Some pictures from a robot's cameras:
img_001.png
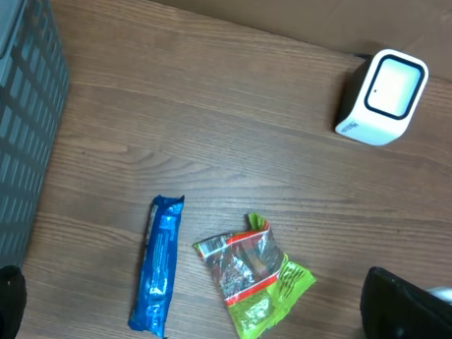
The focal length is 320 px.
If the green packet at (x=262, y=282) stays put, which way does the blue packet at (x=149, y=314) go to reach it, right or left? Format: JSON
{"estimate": "right"}
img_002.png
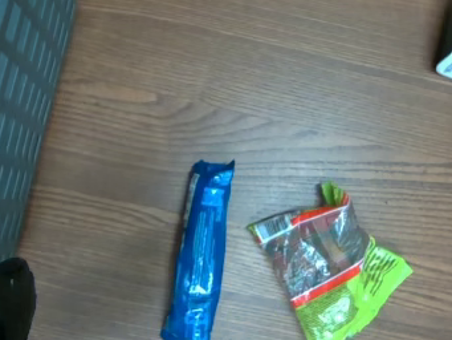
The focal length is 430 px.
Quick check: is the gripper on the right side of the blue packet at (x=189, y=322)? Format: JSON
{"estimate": true}
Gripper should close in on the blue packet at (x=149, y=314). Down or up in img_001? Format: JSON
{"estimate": "down"}
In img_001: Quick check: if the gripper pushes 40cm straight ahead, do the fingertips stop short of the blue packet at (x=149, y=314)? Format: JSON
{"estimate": false}
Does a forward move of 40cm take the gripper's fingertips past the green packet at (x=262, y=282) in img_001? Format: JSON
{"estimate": true}
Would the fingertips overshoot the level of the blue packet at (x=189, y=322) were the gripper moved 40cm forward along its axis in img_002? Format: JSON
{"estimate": true}
